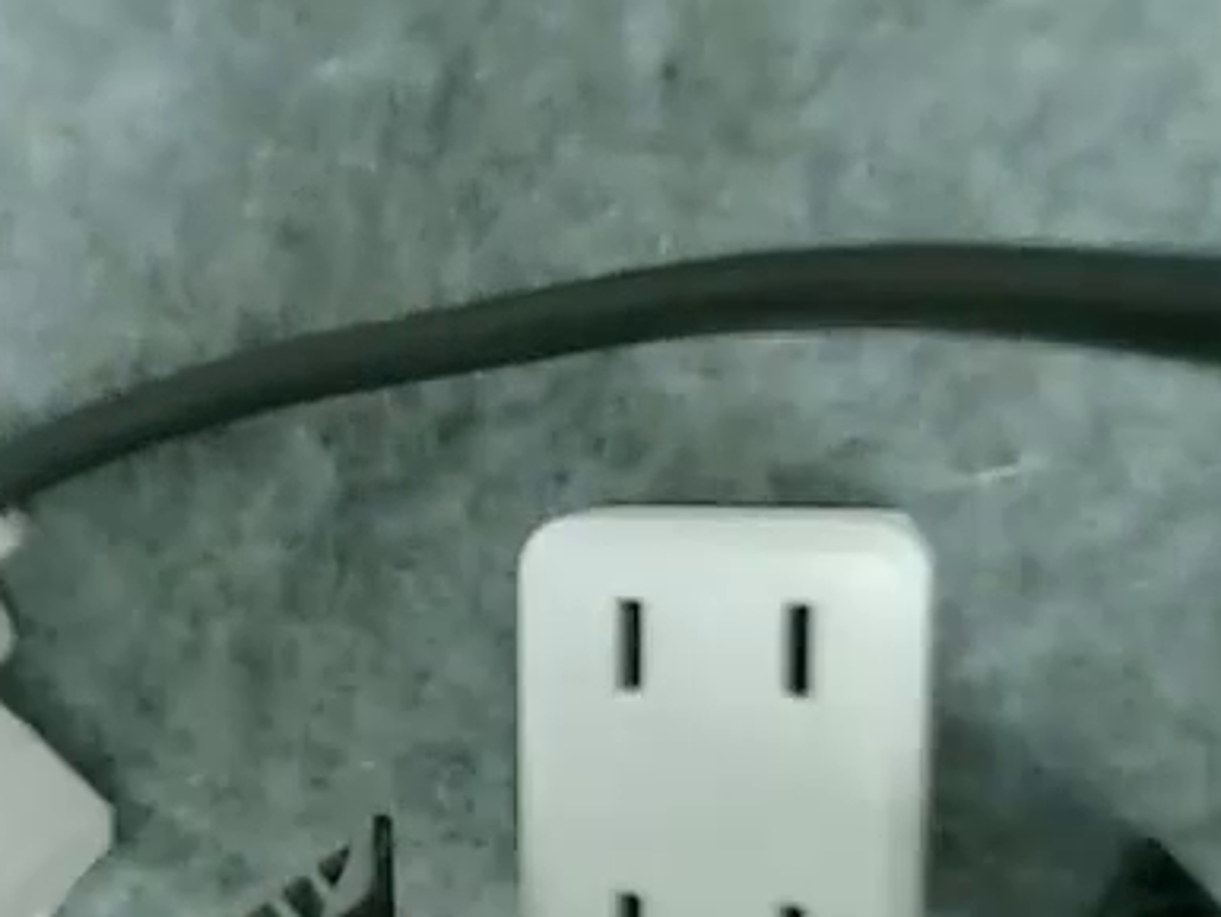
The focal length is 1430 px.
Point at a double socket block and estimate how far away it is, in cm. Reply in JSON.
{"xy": [724, 820], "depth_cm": 10.6}
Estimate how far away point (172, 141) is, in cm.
13.0
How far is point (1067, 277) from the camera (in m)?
0.110
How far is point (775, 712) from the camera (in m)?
0.103
